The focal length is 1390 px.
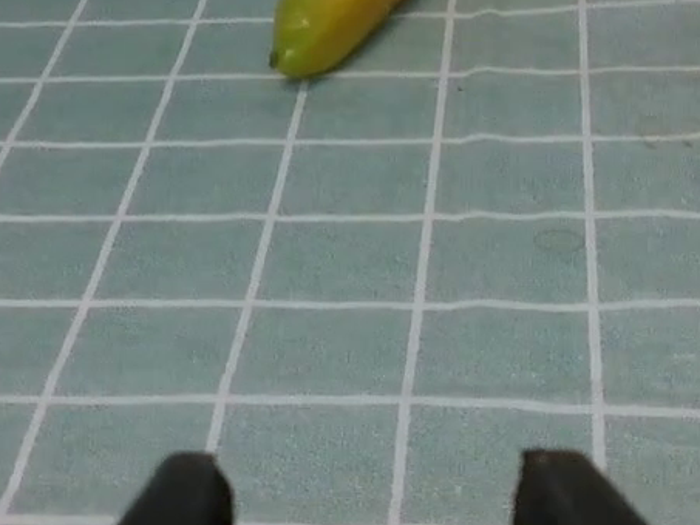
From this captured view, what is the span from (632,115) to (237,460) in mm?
163

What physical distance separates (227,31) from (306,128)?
6.5 cm

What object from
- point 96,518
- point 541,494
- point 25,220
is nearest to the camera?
point 541,494

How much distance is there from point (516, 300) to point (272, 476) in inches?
3.06

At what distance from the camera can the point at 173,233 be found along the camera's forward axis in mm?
373

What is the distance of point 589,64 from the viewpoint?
42.0cm

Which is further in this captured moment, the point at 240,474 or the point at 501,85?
the point at 501,85

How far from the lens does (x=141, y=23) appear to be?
18.20 inches

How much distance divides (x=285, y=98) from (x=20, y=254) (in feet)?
0.317

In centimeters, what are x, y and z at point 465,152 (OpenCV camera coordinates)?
(3.3, -3.1, 39.0)

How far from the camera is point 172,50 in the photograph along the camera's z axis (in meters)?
0.448

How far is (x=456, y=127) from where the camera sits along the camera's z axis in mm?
400

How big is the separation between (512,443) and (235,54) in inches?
7.48

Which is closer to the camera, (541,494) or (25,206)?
(541,494)

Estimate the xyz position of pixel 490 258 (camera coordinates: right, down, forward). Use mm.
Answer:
(36, -1, 353)

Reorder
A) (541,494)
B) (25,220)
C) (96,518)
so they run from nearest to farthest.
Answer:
(541,494) → (96,518) → (25,220)

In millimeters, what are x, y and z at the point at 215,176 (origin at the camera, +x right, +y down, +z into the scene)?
(-38, -24, 391)

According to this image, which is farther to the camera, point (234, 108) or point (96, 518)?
point (234, 108)

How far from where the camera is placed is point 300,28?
41.6cm

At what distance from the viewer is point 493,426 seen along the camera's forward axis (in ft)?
1.006

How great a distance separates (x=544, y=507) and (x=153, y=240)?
0.275 m

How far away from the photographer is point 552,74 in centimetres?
41.7

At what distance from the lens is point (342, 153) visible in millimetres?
396
